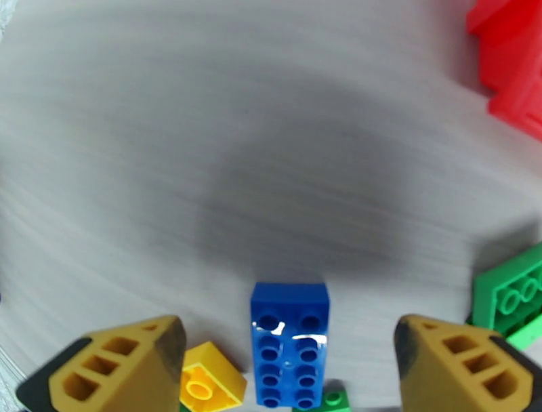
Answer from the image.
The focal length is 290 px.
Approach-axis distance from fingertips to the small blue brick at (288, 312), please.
13 millimetres
